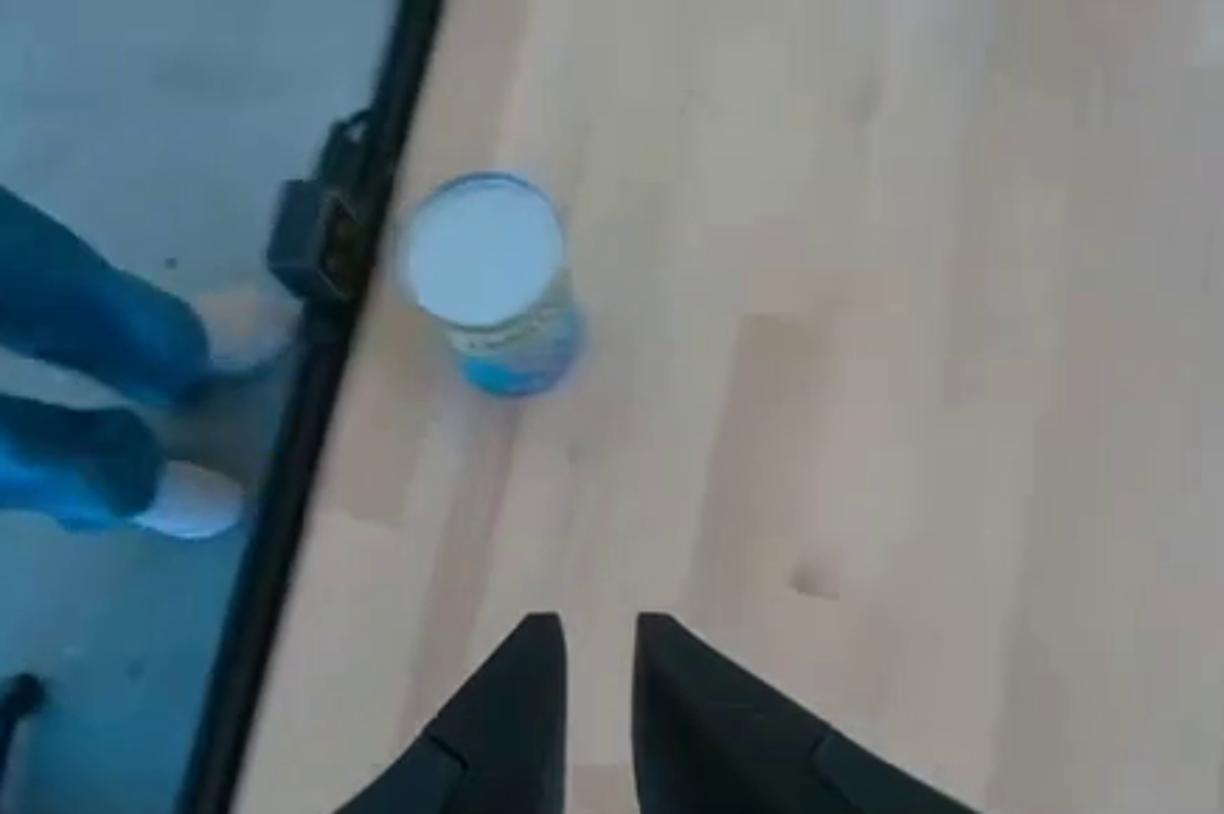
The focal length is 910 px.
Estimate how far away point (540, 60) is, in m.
0.488
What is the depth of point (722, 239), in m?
0.453
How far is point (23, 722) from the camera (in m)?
1.313
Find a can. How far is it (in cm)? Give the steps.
Location: (487, 279)
Opposite edges: (415, 301), (564, 271)
Span in pixels = √((564 − 415)² + (301 − 271)²) = 152 px
True span ≈ 6.1 cm
Depth = focal length × true span ÷ span in pixels = 910 × 6.1 ÷ 152 = 36.5 cm
